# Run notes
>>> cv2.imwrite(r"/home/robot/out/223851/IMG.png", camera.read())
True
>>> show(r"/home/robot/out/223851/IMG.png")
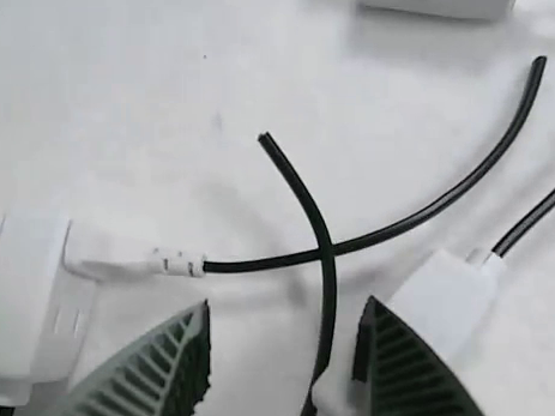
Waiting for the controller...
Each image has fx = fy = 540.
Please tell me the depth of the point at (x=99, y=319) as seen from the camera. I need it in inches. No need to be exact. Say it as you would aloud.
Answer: Six inches
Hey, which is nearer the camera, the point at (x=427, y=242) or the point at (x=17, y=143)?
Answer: The point at (x=427, y=242)
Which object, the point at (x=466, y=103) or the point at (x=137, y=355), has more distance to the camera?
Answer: The point at (x=466, y=103)
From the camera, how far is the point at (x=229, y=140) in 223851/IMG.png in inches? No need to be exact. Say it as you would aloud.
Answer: Seven inches
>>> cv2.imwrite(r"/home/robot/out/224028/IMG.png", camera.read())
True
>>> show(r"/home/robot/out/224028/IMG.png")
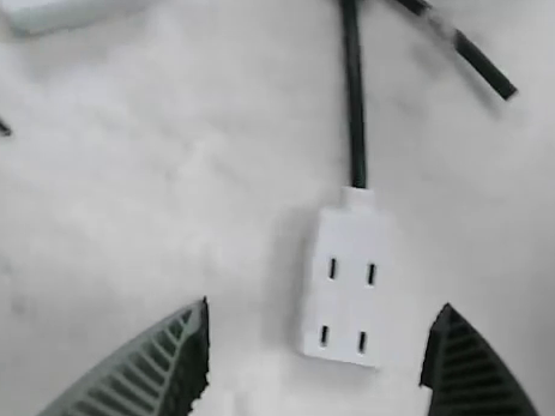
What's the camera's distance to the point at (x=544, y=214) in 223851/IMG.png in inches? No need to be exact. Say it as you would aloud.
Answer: Six inches
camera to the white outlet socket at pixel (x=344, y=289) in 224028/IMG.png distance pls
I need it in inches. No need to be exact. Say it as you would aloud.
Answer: Seven inches
